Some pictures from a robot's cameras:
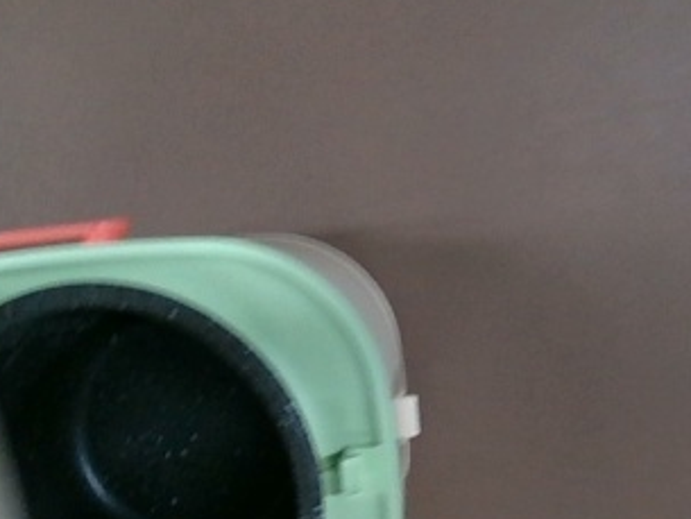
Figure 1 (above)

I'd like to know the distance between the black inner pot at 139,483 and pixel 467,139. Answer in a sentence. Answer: My estimate is 22.4 cm.
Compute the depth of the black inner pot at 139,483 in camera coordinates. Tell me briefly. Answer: 31.3 cm, roughly.
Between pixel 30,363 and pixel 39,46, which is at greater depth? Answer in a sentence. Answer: It would be pixel 39,46.
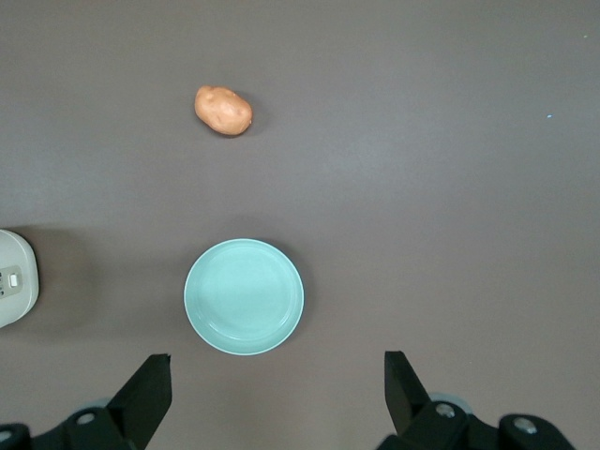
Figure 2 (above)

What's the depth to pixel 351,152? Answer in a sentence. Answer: That's 60.8 cm.
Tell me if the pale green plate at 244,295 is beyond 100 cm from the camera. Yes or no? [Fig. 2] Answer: No.
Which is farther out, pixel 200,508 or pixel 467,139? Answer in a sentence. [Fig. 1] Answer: Pixel 467,139 is farther.
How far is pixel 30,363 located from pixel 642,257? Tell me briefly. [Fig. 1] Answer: 28.2 cm or so.
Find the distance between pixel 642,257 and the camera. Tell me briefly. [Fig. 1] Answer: Looks like 42.0 cm.
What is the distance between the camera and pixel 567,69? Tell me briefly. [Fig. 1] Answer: 42.0 cm.
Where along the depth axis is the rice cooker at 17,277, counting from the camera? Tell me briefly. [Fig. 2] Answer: About 55.3 cm from the camera.
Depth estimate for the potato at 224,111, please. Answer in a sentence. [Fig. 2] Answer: The depth is 54.8 cm.
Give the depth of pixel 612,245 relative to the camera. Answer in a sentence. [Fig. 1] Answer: I'd estimate 42.2 cm.
